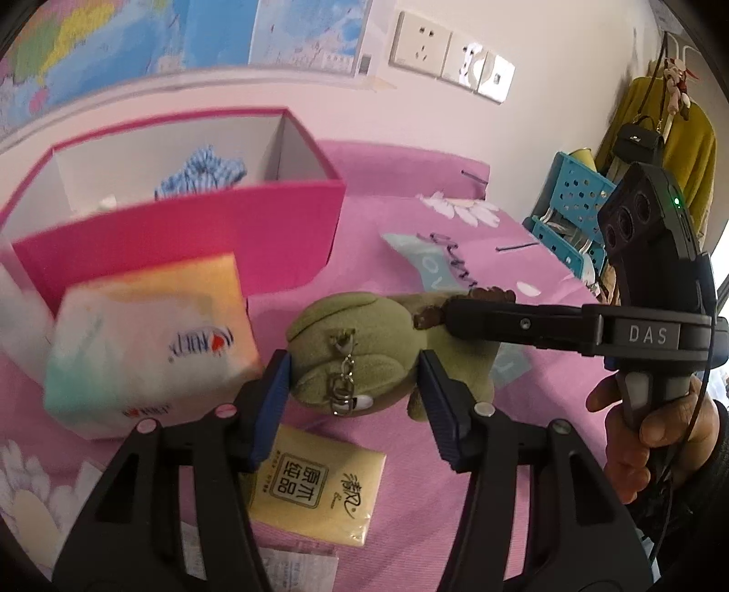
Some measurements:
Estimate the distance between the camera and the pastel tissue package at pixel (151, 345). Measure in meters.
0.10 m

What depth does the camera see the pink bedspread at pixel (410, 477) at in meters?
0.13 m

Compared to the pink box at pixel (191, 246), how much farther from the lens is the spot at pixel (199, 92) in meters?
0.08 m

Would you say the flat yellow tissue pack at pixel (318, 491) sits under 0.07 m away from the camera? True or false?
False

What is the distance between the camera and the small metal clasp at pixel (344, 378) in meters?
0.10 m

